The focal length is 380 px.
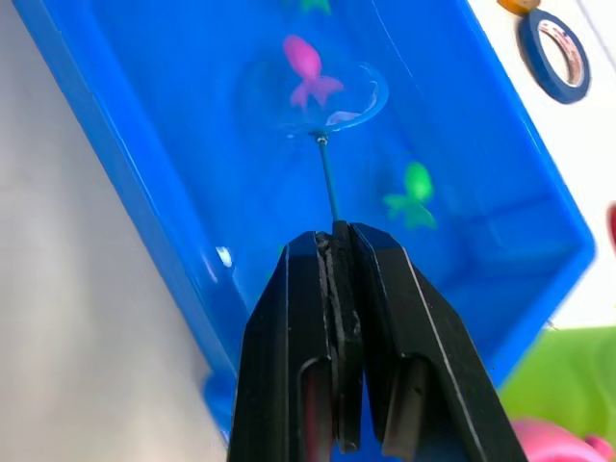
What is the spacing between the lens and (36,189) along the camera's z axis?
5.57 inches

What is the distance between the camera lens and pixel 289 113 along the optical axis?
0.621 feet

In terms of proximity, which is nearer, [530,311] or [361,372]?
[361,372]

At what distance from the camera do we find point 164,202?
0.349 ft

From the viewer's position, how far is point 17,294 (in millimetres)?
132

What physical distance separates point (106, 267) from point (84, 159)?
0.045m

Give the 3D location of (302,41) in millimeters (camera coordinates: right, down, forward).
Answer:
(-3, -104, 210)

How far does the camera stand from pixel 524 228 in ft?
0.728

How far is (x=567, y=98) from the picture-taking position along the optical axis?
0.383 meters

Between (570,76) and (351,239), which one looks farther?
(570,76)

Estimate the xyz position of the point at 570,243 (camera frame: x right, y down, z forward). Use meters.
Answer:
(0.146, 0.009, 0.207)

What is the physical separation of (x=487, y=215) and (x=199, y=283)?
19.2 cm

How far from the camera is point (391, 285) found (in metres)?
0.065

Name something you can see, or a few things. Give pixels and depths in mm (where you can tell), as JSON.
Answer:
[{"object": "net", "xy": [327, 167]}, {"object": "pink fish", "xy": [305, 66], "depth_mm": 201}]

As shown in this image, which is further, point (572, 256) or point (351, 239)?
point (572, 256)

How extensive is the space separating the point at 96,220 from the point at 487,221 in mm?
214

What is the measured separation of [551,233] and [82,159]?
0.791 ft

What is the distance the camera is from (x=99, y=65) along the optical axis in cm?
10.6
